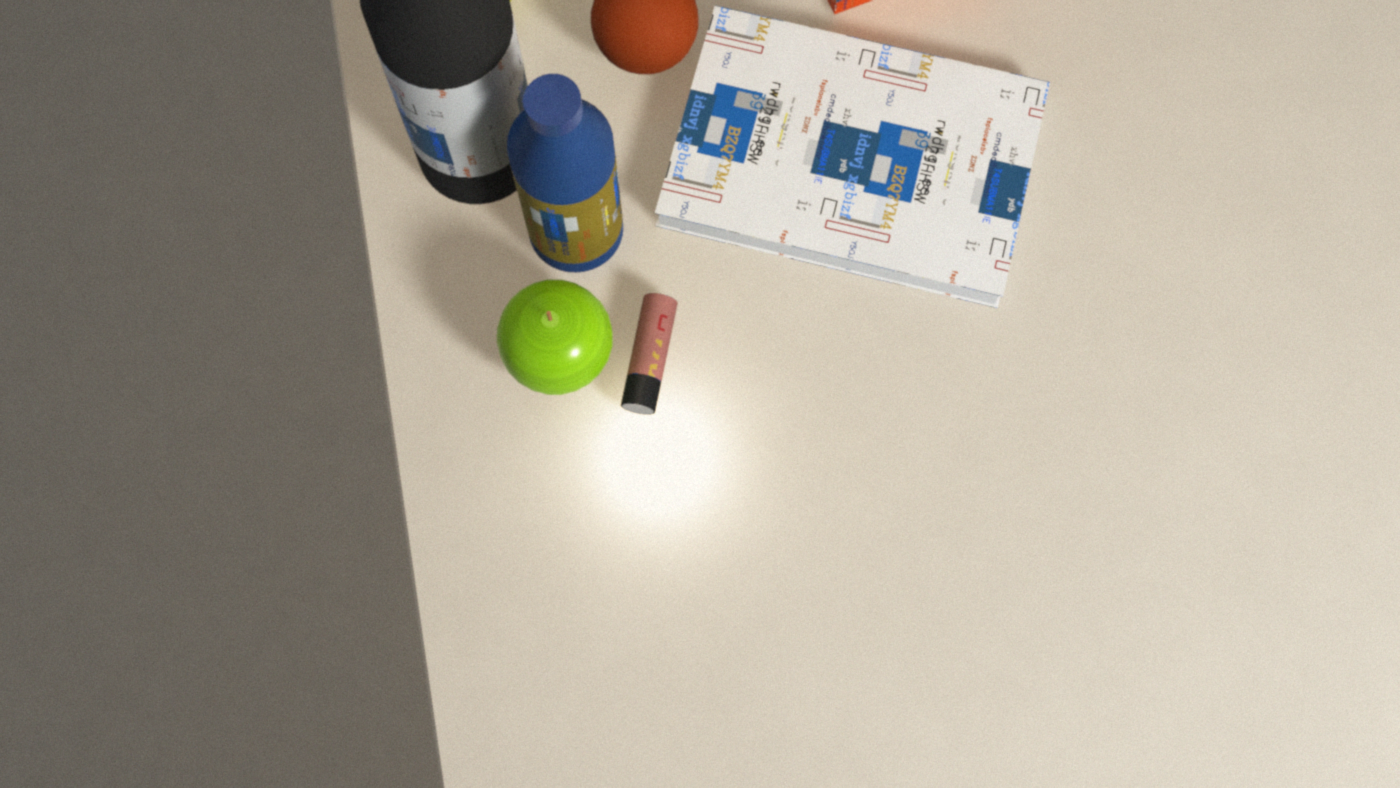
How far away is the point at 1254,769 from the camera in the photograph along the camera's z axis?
0.93m

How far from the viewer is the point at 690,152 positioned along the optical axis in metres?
1.02

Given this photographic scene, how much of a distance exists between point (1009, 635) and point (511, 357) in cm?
32.4

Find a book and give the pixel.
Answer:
[854,156]

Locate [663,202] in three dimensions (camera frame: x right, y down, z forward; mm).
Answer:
(-22, -115, 1008)

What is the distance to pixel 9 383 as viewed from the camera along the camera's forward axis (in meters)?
1.86

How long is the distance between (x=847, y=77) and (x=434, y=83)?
0.28 m

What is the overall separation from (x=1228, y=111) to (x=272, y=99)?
1.25m

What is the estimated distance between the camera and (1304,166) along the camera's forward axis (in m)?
1.04

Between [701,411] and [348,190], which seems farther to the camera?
[348,190]

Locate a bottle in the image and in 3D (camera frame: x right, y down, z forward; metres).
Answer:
(566, 176), at (-0.072, -0.117, 0.896)

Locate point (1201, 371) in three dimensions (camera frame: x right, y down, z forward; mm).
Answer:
(299, -13, 997)

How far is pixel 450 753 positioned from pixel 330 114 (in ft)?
3.91

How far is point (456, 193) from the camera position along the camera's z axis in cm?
101.8

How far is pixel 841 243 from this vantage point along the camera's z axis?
39.37 inches

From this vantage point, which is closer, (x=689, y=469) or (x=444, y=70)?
(x=444, y=70)

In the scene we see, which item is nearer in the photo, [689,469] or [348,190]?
[689,469]

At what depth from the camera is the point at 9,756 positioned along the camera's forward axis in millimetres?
1740

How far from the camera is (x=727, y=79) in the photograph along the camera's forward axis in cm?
103.3
